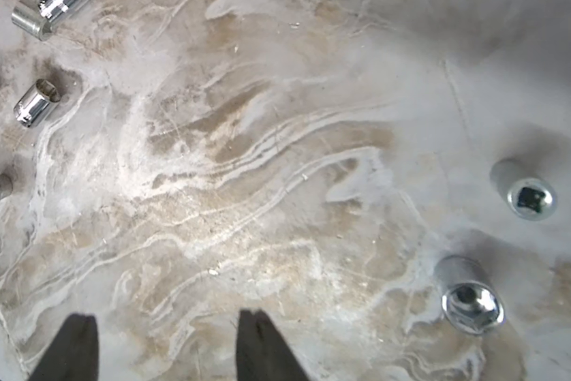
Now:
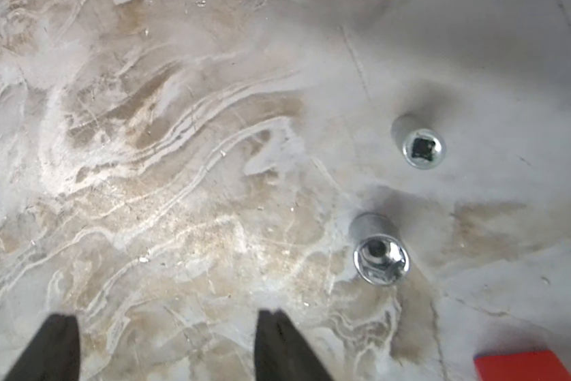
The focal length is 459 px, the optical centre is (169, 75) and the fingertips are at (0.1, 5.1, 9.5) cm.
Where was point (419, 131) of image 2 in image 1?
[528, 180]
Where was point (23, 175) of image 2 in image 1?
[101, 175]
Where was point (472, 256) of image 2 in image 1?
out of view
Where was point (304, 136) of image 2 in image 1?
[393, 169]
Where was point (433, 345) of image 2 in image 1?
out of view
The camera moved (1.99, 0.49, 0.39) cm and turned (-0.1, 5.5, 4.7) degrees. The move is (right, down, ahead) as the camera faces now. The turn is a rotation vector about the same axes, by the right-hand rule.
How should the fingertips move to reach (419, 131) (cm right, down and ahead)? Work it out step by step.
In image 1: (528, 180)
Lens distortion: small
Corrected for the turn = (528, 180) rotated by (0.1, -5.5, -4.7) degrees = (468, 146)
Shift in x = 468 - 419 = 49 px
Pixels from centre = 468 - 169 = 299 px
Depth = (focal length * move right - pixels from centre * move ahead) / shift = (459 * 1.99 - 299 * 0.39) / 49 = (913.41 - 116.61) / 49 = 796.8 / 49 = 16.3 cm
Right of the camera = (x - centre x) * depth / focal length = (419 - 169) * 16.3 / 459 = 8.9 cm
Down from the camera = (y - centre y) * depth / focal length = (131 - 75) * 16.3 / 459 = 2.0 cm
Offset = (right, down, depth) - fingertips = (8.9, 2.0, 16.3) - (0.1, 5.1, 9.5) = (8.8, -3.1, 6.8) cm
Between the fingers? no
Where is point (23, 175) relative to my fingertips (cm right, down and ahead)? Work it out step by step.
In image 1: (101, 175)
Lens distortion: small
Corrected for the turn = (101, 175) rotated by (0.1, -5.5, -4.7) degrees = (64, 183)
Shift in x = 64 - 23 = 41 px
Pixels from centre = 64 - 169 = -105 px
Depth = (focal length * move right - pixels from centre * move ahead) / shift = (459 * 1.99 - (-105) * 0.39) / 41 = (913.41 - (-40.95)) / 41 = 954.36 / 41 = 23.3 cm
Right of the camera ~ -7.4 cm
Down from the camera ~ 4.7 cm
Offset = (right, down, depth) - fingertips = (-7.4, 4.7, 23.3) - (0.1, 5.1, 9.5) = (-7.5, -0.4, 13.8) cm
Between the fingers? no
